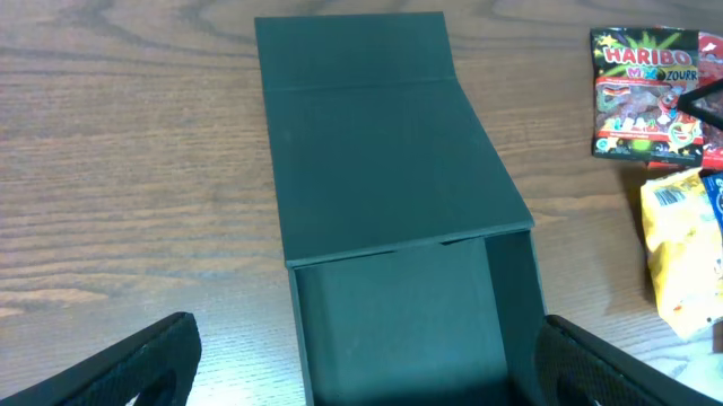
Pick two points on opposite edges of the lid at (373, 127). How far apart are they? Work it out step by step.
Real size ≈ 20.0 cm
Endpoints: (270, 143), (473, 112)
Size in the image = √((473 - 270)² + (143 - 112)²) = 205 px
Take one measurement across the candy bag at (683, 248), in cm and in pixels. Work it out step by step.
Real size ≈ 16.2 cm
Endpoints: (669, 176), (701, 330)
Size in the image = √((701 - 669)² + (330 - 176)²) = 157 px
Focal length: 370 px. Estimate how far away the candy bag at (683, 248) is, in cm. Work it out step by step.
Depth = focal length × real size / size in the image = 370 × 16.2 / 157 = 38.2 cm
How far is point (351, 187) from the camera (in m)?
0.294
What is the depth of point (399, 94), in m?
0.371
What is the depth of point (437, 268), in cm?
36.0
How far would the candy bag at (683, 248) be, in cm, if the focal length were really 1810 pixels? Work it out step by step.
Depth = focal length × real size / size in the image = 1810 × 16.2 / 157 = 186.8 cm
